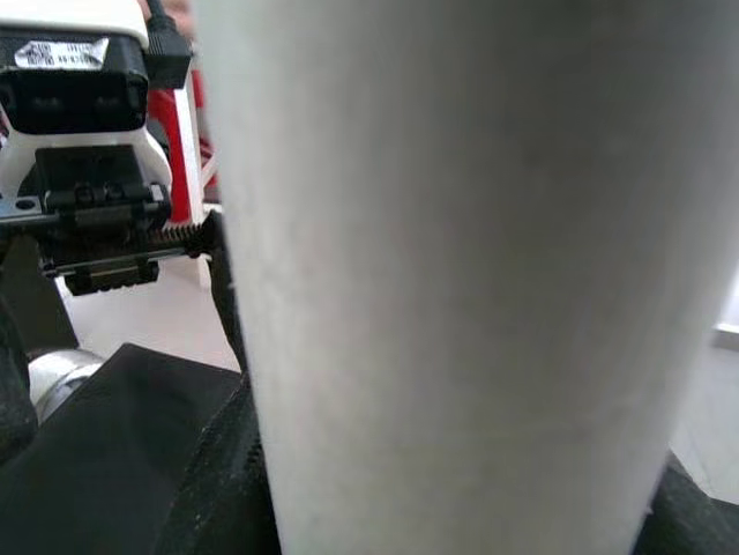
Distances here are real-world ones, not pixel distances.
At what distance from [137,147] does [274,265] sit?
153mm

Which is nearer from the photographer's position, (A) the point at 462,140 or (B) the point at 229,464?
(A) the point at 462,140

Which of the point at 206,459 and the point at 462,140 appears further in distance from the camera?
the point at 206,459

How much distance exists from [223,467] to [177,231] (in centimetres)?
15.6

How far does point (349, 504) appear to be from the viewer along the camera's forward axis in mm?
62

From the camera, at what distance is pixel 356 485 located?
61 millimetres

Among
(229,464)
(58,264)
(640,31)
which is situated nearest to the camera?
(640,31)

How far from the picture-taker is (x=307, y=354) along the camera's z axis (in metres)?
0.057

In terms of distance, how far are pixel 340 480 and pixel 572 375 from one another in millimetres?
32

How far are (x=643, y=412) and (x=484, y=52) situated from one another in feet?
0.150

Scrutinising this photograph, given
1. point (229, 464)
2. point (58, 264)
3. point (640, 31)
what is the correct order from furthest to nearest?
point (58, 264)
point (229, 464)
point (640, 31)

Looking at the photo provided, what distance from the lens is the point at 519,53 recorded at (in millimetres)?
40

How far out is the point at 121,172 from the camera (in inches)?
6.80

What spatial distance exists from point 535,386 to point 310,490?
0.109ft

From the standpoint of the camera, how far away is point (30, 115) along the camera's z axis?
0.459 ft

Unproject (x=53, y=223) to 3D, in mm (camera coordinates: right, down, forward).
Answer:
(-109, -17, 163)

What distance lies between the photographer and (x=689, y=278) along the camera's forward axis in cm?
5.0

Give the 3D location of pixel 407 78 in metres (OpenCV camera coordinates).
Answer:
(0.004, -0.018, 0.042)

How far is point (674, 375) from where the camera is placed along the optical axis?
0.184 ft

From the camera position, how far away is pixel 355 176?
0.047 metres

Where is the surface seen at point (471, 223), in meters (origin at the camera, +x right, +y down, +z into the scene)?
(0.010, -0.005, 0.046)

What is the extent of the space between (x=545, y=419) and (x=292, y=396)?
0.031 meters
